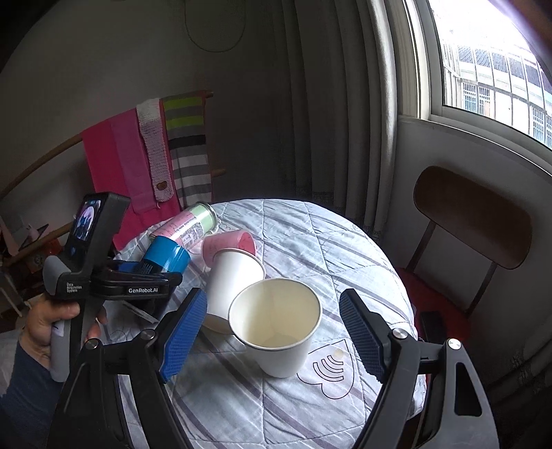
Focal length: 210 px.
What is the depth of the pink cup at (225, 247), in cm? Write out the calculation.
Physical size ≈ 8.4 cm
Endpoints: (202, 253), (253, 240)
Size in pixels = sqrt((253 - 202)^2 + (253 - 240)^2) = 53 px
Depth = focal length * physical size / size in pixels = 210 * 8.4 / 53 = 33.3 cm
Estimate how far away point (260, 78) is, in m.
1.17
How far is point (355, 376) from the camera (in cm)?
17.0
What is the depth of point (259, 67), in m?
1.13
